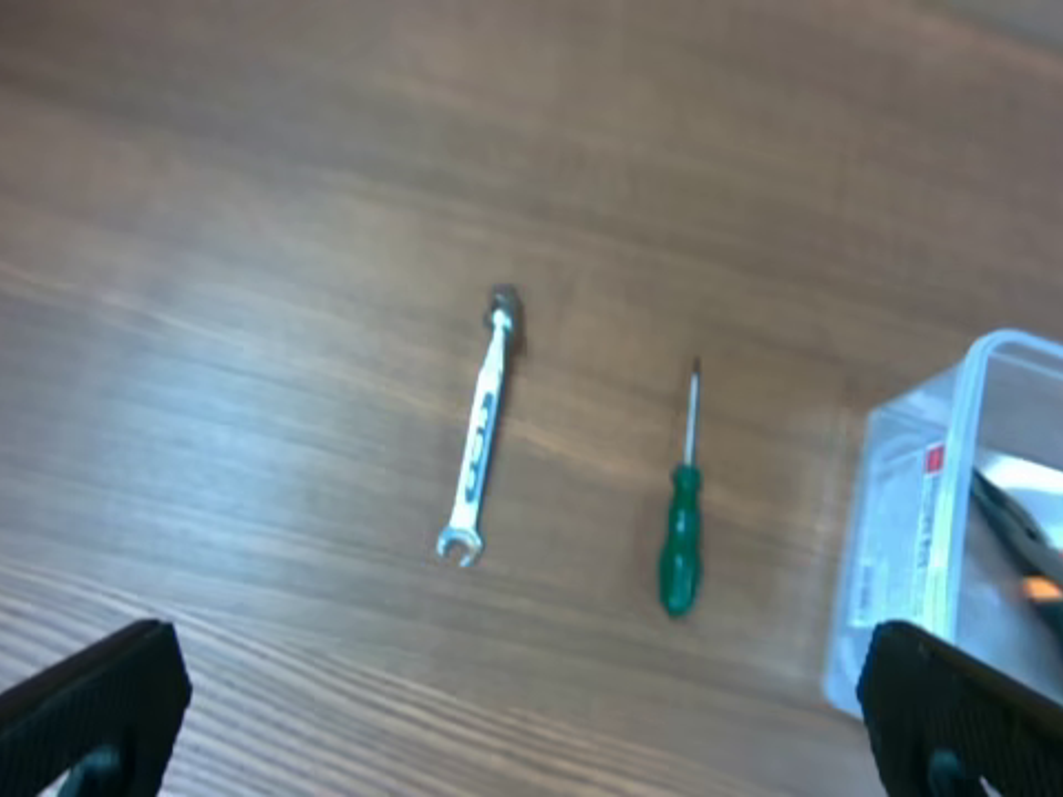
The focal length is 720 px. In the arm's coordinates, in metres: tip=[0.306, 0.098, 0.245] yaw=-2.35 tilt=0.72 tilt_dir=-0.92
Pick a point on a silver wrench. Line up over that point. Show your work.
Silver wrench: at (461, 534)
Going straight down, the gripper lands at: (458, 606)
Error right in the image ≈ -0.001 m
Error up in the image ≈ 0.033 m
Image right, in the arm's axes = (cos(yaw), sin(yaw)) = (cos(-2.35), sin(-2.35)) = (-0.703, -0.711)
Image up, in the arm's axes = (-sin(yaw), cos(yaw)) = (0.711, -0.703)
Move = error right · image right + error up · image up = -0.001 · (-0.703, -0.711) + 0.033 · (0.711, -0.703) = (0.024, -0.022) m
Target = tip + move = (0.306, 0.098) + (0.024, -0.022) = (0.330, 0.076) m
Distance to move = √(0.024² + (-0.022)²) = 0.033 m
Lined up before moving (within 0.02 m)? 0.033 ≥ 0.02, so no
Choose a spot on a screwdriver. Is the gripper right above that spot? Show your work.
Screwdriver: at (683, 523)
Going straight down, the gripper lands at: (458, 606)
Error right in the image ≈ 0.108 m
Error up in the image ≈ 0.041 m
Image right, in the arm's axes = (cos(yaw), sin(yaw)) = (cos(-2.35), sin(-2.35)) = (-0.703, -0.711)
Image up, in the arm's axes = (-sin(yaw), cos(yaw)) = (0.711, -0.703)
Move = error right · image right + error up · image up = 0.108 · (-0.703, -0.711) + 0.041 · (0.711, -0.703) = (-0.047, -0.106) m
Target = tip + move = (0.306, 0.098) + (-0.047, -0.106) = (0.259, -0.008) m
Distance to move = √((-0.047)² + (-0.106)²) = 0.116 m
Lined up (within 0.02 m)? 0.116 ≥ 0.02, so no
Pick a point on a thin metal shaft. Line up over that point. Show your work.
Thin metal shaft: at (692, 419)
Going straight down, the gripper lands at: (458, 606)
Error right in the image ≈ 0.119 m
Error up in the image ≈ 0.097 m
Image right, in the arm's axes = (cos(yaw), sin(yaw)) = (cos(-2.35), sin(-2.35)) = (-0.703, -0.711)
Image up, in the arm's axes = (-sin(yaw), cos(yaw)) = (0.711, -0.703)
Move = error right · image right + error up · image up = 0.119 · (-0.703, -0.711) + 0.097 · (0.711, -0.703) = (-0.015, -0.153) m
Target = tip + move = (0.306, 0.098) + (-0.015, -0.153) = (0.291, -0.055) m
Distance to move = √((-0.015)² + (-0.153)²) = 0.154 m
Lined up before moving (within 0.02 m)? 0.154 ≥ 0.02, so no
